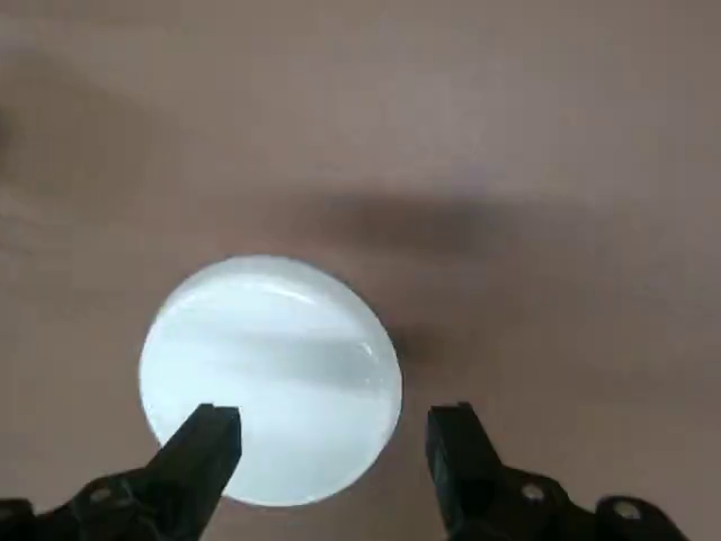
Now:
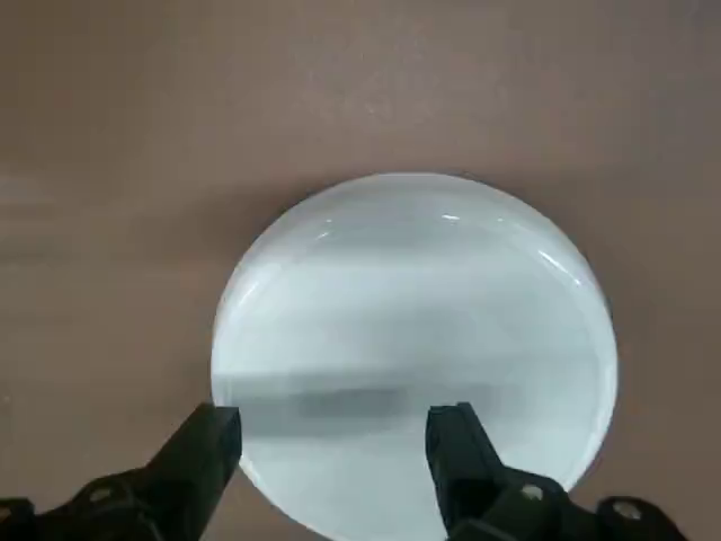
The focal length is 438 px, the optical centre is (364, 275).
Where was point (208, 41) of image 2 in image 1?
[182, 156]
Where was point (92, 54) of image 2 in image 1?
[110, 147]
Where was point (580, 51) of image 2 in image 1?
[401, 212]
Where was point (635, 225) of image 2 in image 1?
[425, 322]
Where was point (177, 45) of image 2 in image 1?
[162, 154]
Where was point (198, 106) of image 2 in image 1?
[169, 192]
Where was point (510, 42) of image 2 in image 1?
[360, 198]
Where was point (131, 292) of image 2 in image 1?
[106, 294]
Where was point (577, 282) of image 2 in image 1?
[369, 351]
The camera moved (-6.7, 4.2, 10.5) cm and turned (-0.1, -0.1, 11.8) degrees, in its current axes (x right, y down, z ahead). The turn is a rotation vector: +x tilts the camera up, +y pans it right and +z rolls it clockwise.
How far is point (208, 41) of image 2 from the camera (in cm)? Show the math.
Same point in image 1: (182, 156)
Lens distortion: small
Corrected for the turn = (182, 156) rotated by (0.1, 0.1, -11.8) degrees = (162, 195)
Disparity in y = 195 - 41 = 154 px
Pixels from centre = 195 - 275 = -80 px
Depth = (focal length × move down - pixels from centre × move ahead) / disparity = (438 × 4.2 - (-80) × 10.5) / 154 = (1839.6 - (-840)) / 154 = 2679.6 / 154 = 17.4 cm
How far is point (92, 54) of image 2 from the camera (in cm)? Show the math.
Same point in image 1: (110, 147)
Lens distortion: small
Corrected for the turn = (110, 147) rotated by (0.1, 0.1, -11.8) degrees = (90, 201)
Disparity in y = 201 - 54 = 147 px
Pixels from centre = 201 - 275 = -74 px
Depth = (focal length × move down - pixels from centre × move ahead) / disparity = (438 × 4.2 - (-74) × 10.5) / 147 = (1839.6 - (-777)) / 147 = 2616.6 / 147 = 17.8 cm
